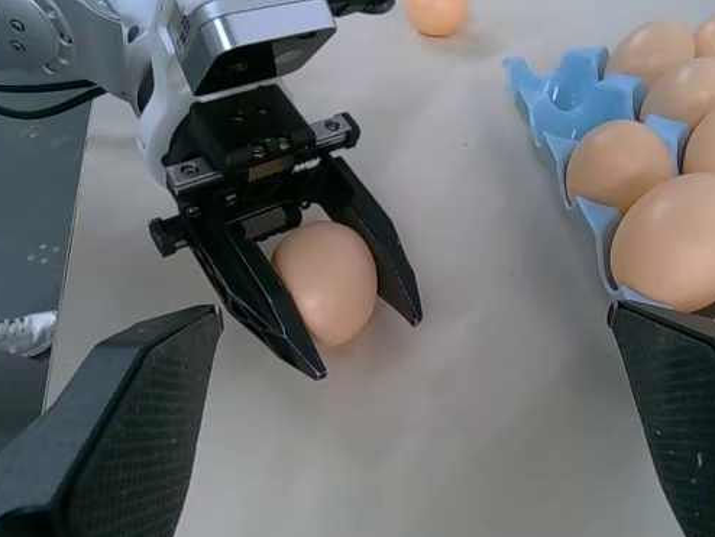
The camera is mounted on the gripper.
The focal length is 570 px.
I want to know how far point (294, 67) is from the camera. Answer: 202mm
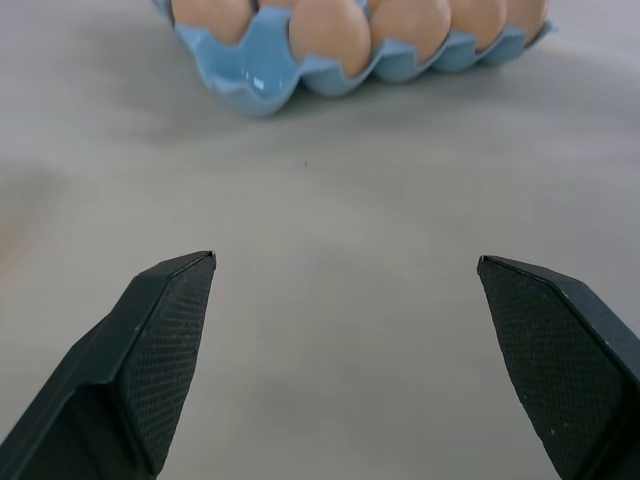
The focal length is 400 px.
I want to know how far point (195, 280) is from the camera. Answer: 88mm
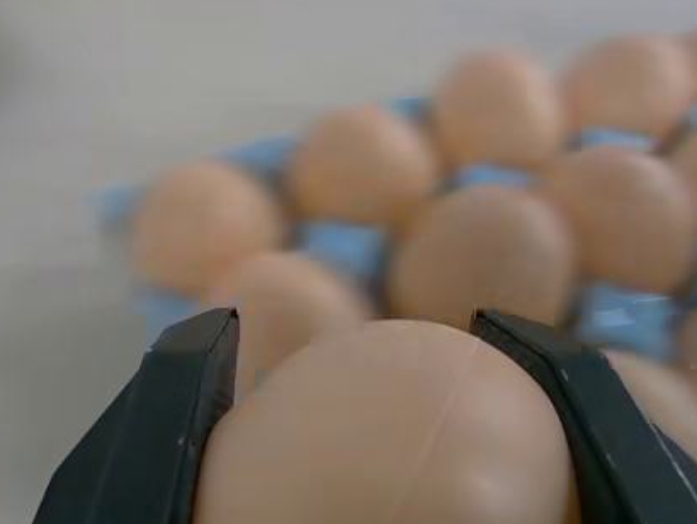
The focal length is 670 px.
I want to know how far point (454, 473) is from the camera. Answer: 62mm
